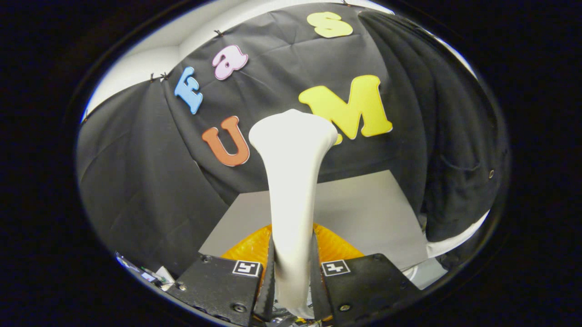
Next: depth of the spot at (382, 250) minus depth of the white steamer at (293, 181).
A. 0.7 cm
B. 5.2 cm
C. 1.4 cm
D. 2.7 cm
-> B.
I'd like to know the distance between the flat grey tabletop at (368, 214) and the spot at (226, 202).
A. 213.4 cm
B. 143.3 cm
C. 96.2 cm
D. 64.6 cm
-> C.
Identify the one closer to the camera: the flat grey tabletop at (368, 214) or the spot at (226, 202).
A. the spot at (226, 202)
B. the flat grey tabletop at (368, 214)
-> B.
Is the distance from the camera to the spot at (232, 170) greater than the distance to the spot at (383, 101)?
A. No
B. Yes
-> B.
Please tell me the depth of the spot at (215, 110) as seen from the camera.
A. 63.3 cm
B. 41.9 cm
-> A.
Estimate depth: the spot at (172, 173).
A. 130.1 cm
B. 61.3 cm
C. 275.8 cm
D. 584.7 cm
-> B.
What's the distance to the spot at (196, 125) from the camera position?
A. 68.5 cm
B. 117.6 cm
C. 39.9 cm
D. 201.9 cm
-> A.
